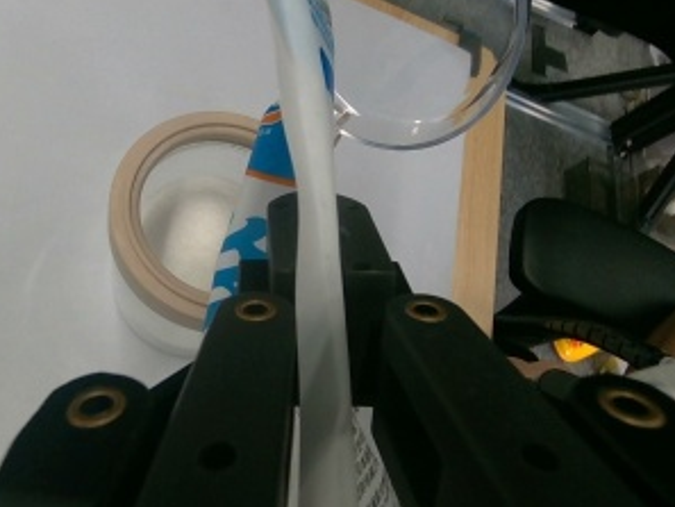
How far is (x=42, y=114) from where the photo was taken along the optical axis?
9.54 inches

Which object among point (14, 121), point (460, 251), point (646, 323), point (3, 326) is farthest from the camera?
point (646, 323)

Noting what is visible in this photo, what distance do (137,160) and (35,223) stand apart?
0.344ft

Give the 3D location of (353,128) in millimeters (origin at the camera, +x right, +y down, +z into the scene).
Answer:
(5, -44, 175)

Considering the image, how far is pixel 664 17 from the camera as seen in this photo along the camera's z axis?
122.1 cm

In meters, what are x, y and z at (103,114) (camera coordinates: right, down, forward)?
(-0.128, -0.076, 0.256)

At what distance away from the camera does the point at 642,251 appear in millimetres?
423

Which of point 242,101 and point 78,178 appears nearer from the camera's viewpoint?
point 78,178

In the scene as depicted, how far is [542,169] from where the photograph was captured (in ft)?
4.358

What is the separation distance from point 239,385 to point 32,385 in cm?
19.2

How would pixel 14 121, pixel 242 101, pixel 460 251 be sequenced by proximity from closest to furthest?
pixel 14 121, pixel 242 101, pixel 460 251

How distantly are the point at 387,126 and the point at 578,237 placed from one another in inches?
11.58

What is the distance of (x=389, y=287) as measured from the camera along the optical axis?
0.090 meters

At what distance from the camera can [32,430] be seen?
0.053 m

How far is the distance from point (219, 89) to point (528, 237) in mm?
260

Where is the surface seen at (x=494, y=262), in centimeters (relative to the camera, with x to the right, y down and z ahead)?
(10.2, 0.6, 33.8)

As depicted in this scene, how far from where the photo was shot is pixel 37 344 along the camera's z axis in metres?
0.209

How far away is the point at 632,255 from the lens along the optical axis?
419 mm

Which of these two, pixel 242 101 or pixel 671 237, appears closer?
pixel 242 101

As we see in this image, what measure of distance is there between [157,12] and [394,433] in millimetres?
302

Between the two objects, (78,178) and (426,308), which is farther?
(78,178)

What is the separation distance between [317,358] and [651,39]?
154.1 cm

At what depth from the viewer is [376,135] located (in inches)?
6.80
